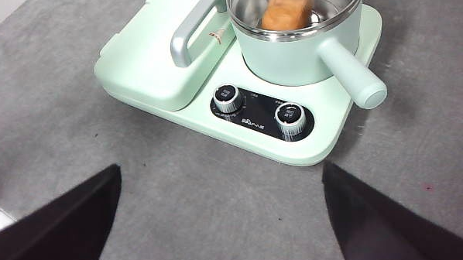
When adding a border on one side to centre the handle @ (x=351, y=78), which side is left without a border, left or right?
left
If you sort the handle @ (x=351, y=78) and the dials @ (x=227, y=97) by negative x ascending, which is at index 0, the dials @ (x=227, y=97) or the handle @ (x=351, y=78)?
the handle
